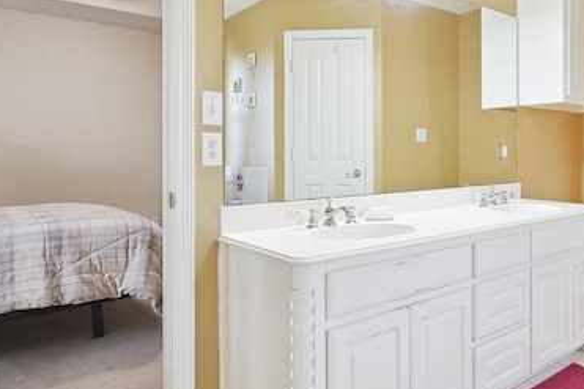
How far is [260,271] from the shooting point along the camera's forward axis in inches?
63.4

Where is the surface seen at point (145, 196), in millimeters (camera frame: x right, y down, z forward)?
(-1425, -7, 5049)

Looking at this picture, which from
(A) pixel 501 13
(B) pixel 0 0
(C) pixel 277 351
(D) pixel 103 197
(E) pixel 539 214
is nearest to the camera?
(C) pixel 277 351

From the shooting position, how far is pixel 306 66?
83.7 inches

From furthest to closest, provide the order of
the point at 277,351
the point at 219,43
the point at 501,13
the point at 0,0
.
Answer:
the point at 0,0 → the point at 501,13 → the point at 219,43 → the point at 277,351

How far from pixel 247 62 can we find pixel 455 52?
1.32 metres

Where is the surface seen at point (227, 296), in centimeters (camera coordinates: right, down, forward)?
(-22, 37, 185)

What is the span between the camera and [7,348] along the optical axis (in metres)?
3.16

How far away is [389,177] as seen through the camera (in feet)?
7.68

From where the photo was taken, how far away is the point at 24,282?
283 cm

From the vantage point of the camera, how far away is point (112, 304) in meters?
3.95

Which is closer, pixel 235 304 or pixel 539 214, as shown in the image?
pixel 235 304

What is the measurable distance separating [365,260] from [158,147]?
3.98m

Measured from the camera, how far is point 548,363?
2.16m

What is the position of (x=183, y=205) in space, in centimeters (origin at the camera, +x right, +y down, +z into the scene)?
(-37, 3, 178)

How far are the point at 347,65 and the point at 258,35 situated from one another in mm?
467

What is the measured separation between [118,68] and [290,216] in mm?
3442

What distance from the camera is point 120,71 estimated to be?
4.78 metres

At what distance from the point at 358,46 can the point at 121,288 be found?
201 cm

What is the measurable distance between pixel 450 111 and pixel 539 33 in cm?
85

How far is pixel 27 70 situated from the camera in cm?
437

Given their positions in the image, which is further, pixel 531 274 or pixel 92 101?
pixel 92 101

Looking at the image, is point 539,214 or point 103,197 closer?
point 539,214
